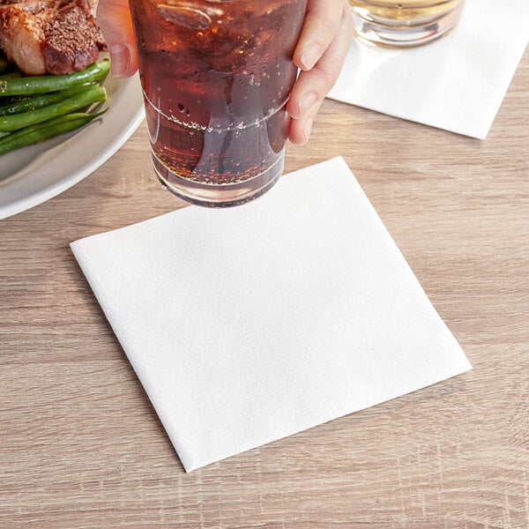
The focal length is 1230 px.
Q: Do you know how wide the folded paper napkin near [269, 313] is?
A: 11.9 cm
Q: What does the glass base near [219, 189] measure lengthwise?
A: 4.9 cm
